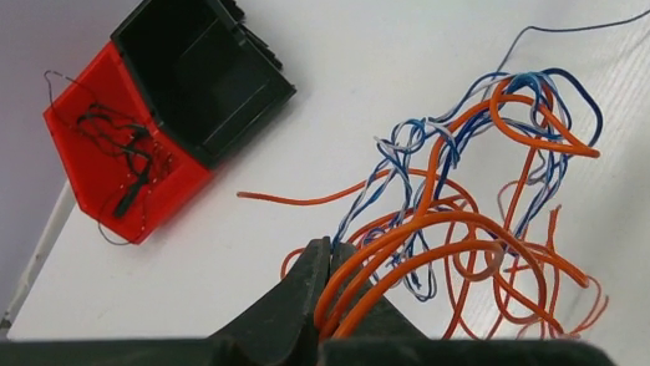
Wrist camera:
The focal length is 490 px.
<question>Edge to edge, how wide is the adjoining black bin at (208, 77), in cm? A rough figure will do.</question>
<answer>12 centimetres</answer>
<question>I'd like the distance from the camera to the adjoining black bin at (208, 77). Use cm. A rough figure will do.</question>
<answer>54 centimetres</answer>
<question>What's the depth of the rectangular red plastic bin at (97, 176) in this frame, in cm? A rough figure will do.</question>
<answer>52 centimetres</answer>
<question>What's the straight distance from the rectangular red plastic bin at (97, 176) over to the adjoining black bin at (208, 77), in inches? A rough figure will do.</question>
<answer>6 inches</answer>
